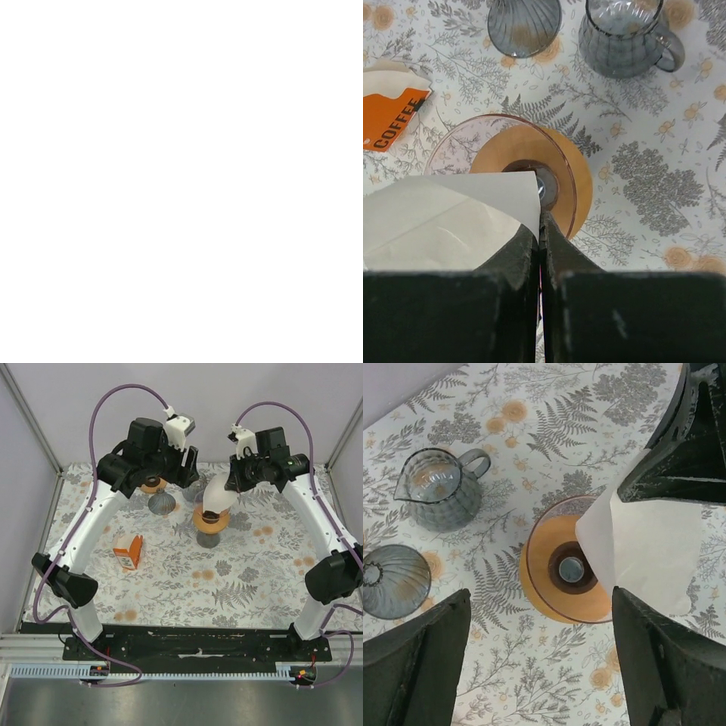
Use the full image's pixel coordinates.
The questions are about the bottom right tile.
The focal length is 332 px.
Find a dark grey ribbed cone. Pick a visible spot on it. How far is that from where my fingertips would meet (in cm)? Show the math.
Where the fingertips would meet: at (540, 597), depth ≈ 14.9 cm
Dark grey ribbed cone: at (392, 580), depth ≈ 47.6 cm
Forward = object depth − fingertip depth = 47.6 − 14.9 = 32.7 cm
Right of the fingertips ≈ -21.8 cm
Down from the fingertips ≈ 1.9 cm
Total distance = √(forward² + right² + down²) = √(32.7² + (-21.8)² + 1.9²) = 39.3 cm
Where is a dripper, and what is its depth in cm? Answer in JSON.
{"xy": [552, 595], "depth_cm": 35.3}
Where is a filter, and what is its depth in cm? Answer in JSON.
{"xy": [649, 549], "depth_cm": 24.0}
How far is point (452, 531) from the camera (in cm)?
48.7
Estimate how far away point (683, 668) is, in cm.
7.4
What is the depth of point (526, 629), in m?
0.483
